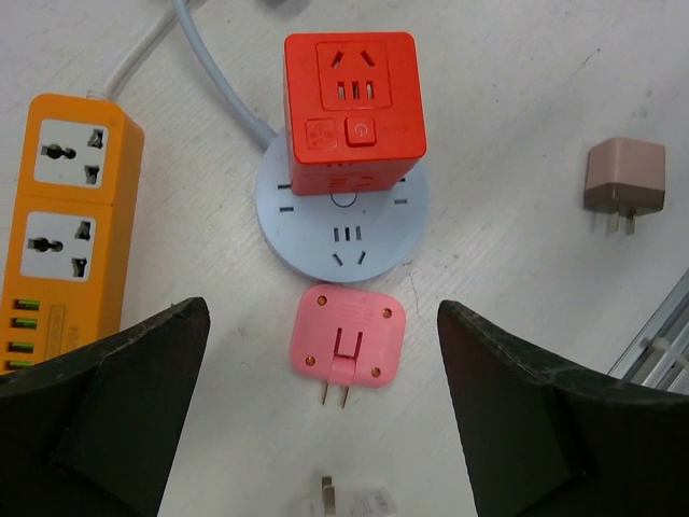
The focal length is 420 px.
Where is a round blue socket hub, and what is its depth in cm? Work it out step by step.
Position in the image: (338, 237)
Edge pixels: (256, 195), (421, 234)
Size in the image = sqrt((421 - 256)^2 + (234 - 195)^2) = 170 px
Actual size ≈ 9.7 cm
Depth = focal length * actual size / size in the image = 420 * 9.7 / 170 = 24.0 cm
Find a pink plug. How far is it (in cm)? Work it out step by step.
Position in the image: (348, 336)
Edge pixels: (293, 338), (400, 357)
Size in the image = sqrt((400 - 293)^2 + (357 - 338)^2) = 109 px
Actual size ≈ 6.5 cm
Depth = focal length * actual size / size in the image = 420 * 6.5 / 109 = 25.0 cm
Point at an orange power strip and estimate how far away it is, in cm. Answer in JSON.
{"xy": [68, 257], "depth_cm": 21.9}
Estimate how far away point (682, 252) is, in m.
0.301
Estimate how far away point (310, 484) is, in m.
0.260
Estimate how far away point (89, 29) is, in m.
0.255
